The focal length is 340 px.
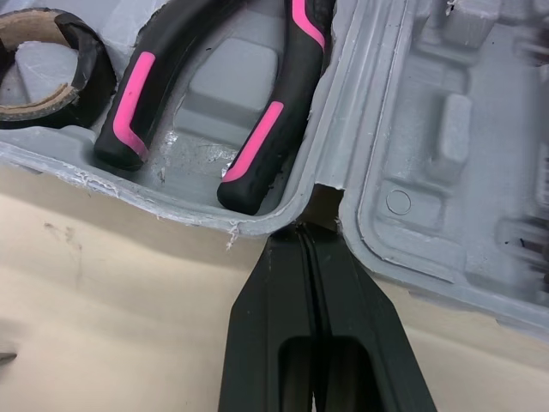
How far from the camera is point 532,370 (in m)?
0.097

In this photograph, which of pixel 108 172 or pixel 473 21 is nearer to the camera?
pixel 108 172

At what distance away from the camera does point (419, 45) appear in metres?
0.119

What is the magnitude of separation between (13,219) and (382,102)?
4.77 inches

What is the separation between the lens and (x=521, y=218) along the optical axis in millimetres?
102

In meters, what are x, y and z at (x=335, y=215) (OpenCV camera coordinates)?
(0.016, 0.002, 0.089)

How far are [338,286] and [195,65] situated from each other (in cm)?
8.8

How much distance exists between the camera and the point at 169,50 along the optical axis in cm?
10.5

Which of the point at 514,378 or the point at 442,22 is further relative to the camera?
the point at 442,22

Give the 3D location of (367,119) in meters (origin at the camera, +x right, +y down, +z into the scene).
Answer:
(0.025, -0.023, 0.092)

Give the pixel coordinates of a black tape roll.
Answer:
(89, 74)

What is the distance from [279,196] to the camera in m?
0.098

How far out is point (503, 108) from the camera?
0.114m

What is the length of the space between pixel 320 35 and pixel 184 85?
4.7cm

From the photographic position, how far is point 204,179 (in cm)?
10.6

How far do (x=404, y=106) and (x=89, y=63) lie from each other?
0.100 metres

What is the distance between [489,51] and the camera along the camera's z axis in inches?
4.83

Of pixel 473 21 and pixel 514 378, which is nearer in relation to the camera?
pixel 514 378
